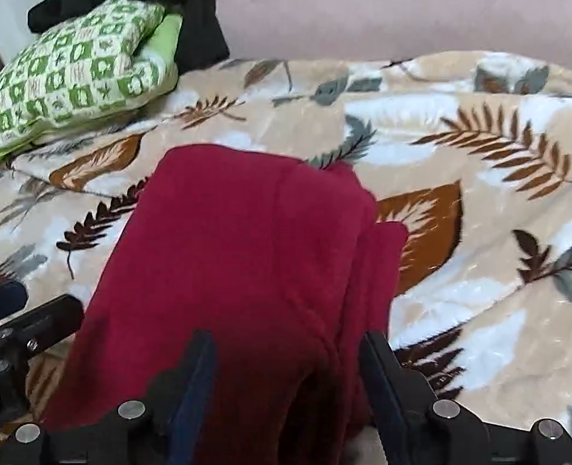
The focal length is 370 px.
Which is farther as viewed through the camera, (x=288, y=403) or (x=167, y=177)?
(x=167, y=177)

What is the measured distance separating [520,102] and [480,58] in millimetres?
104

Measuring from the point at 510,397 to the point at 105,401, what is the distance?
23.4 cm

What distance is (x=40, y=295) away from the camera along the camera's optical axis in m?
0.307

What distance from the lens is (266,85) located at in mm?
518

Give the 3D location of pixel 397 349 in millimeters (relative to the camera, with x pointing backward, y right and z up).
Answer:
(-216, 71, -74)

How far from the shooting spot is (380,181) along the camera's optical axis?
33.0cm

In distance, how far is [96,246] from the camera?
0.345m

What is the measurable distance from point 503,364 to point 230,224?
0.198m

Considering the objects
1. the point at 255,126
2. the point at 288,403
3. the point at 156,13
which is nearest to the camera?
the point at 288,403

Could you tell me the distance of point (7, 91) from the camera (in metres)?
0.468

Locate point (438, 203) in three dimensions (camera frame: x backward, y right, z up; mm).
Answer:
(-298, 132, 26)

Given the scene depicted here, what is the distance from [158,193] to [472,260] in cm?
24.2

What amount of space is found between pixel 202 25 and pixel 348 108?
12.20 inches

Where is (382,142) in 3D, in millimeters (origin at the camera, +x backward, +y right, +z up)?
(-368, 101, 95)

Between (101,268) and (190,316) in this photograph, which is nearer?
(190,316)

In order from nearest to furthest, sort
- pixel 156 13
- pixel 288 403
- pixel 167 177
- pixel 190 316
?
pixel 288 403, pixel 190 316, pixel 167 177, pixel 156 13

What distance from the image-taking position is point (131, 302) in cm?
20.8

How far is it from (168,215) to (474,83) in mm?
425

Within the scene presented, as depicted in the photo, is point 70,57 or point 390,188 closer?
point 390,188

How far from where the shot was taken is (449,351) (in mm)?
207

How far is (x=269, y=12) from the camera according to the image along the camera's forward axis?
486mm

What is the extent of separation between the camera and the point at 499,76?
0.403 m
